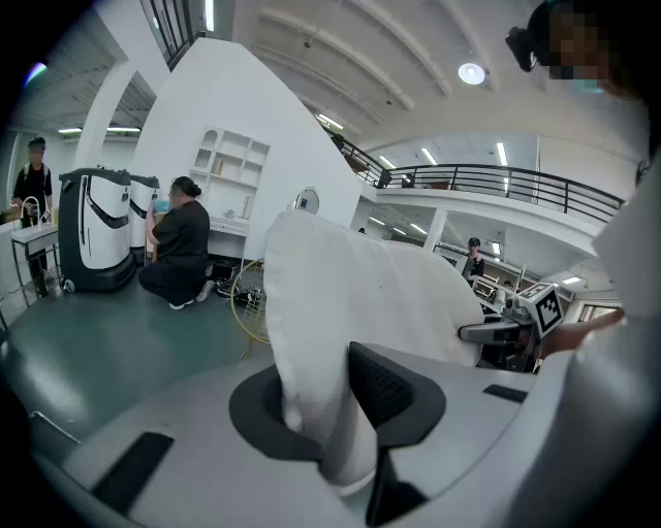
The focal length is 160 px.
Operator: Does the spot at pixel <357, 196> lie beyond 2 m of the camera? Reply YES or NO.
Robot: YES
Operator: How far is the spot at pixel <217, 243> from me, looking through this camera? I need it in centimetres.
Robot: It's roughly 208.1 cm from the lens.
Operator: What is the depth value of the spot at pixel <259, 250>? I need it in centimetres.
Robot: Somewhere near 244.2 cm.
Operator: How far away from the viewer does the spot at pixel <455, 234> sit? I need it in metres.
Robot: That's 4.736 m.
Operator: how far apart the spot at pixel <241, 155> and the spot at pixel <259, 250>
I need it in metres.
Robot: That's roughly 1.483 m.
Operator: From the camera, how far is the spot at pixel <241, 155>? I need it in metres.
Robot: Its depth is about 1.739 m.
